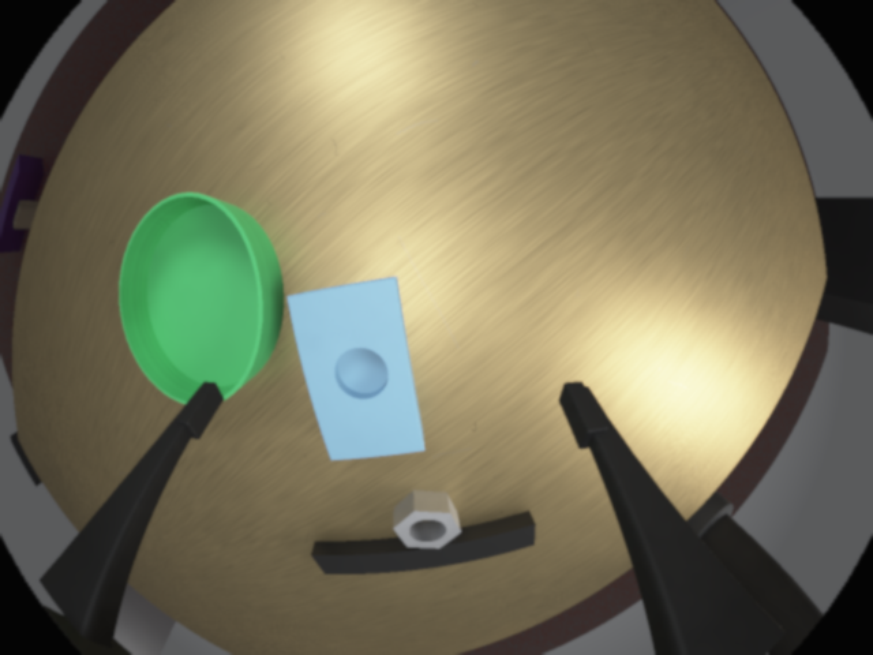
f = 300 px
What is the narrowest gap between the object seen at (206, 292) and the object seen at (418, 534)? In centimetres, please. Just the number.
10
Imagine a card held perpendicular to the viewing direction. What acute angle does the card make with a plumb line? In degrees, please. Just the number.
78
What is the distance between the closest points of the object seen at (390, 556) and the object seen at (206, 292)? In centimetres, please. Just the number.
12
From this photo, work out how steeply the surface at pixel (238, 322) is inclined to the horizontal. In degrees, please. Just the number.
0
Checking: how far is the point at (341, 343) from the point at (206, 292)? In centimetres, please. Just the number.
8
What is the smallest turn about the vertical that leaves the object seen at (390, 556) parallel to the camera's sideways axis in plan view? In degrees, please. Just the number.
10
